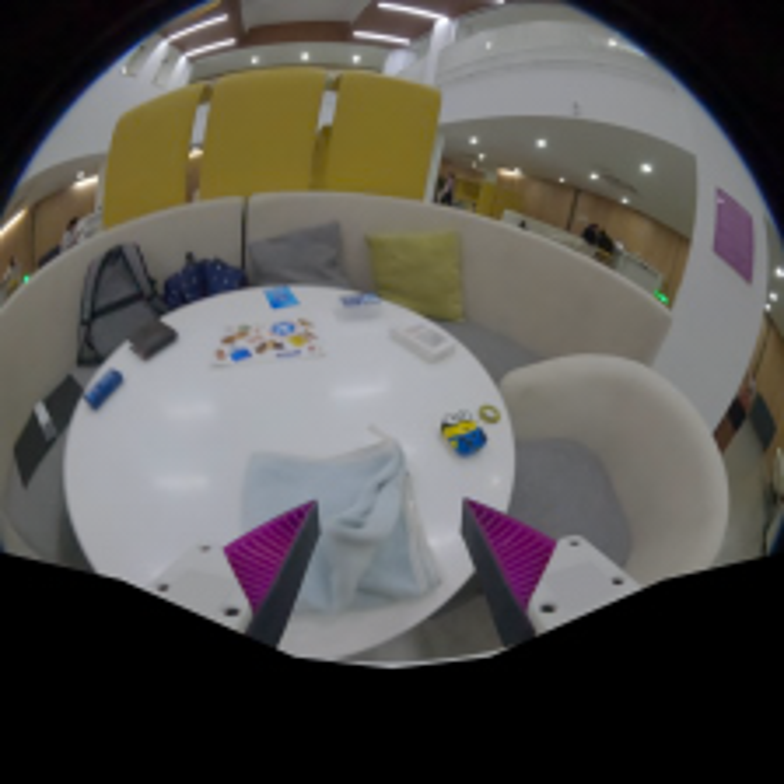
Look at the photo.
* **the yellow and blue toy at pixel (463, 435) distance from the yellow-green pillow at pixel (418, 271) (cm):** 100.7
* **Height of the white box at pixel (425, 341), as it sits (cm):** 2.3
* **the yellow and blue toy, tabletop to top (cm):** 3.0
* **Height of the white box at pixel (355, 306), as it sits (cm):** 3.8
